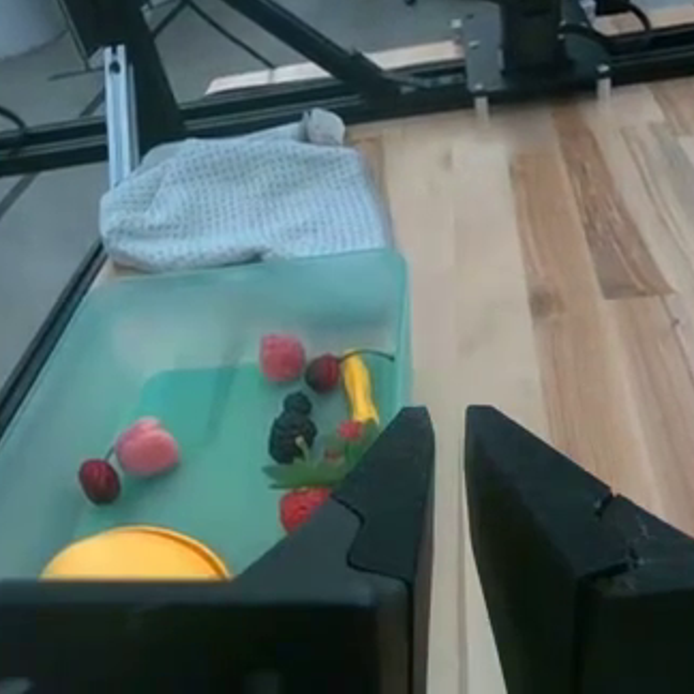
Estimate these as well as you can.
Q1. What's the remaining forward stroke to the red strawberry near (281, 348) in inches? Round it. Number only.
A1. 11

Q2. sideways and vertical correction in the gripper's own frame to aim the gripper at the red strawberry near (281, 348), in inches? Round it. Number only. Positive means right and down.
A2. (-3, 4)

